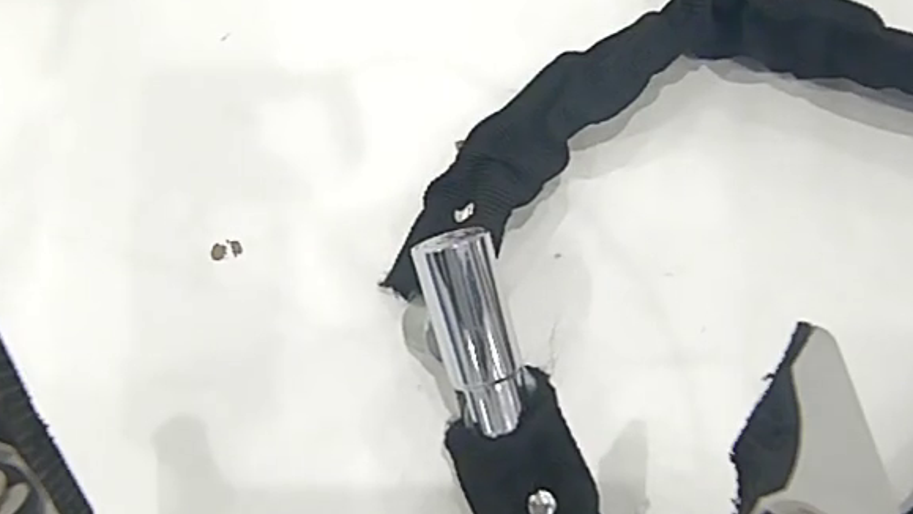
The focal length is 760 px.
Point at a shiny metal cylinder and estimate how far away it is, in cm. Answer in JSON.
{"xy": [453, 268], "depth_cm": 17.2}
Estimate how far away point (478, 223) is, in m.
0.20
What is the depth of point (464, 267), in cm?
17.2
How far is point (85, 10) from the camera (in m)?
0.26
